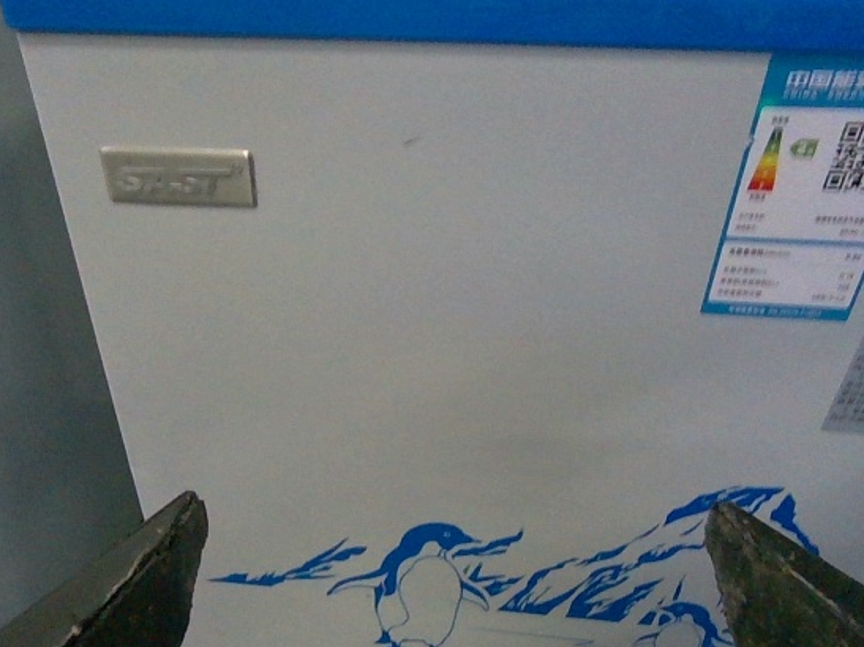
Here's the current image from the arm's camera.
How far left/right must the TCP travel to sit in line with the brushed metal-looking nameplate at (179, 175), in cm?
Left 10.8 centimeters
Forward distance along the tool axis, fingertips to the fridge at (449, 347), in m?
0.203 meters
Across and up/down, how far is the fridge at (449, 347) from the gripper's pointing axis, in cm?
Right 1.6 centimeters, then down 7.0 centimeters
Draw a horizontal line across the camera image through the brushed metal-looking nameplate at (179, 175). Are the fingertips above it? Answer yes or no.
No
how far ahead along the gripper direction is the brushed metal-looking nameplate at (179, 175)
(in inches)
8.5 inches
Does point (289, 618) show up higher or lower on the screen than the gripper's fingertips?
Lower
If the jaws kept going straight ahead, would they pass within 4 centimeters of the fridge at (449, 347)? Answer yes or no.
No
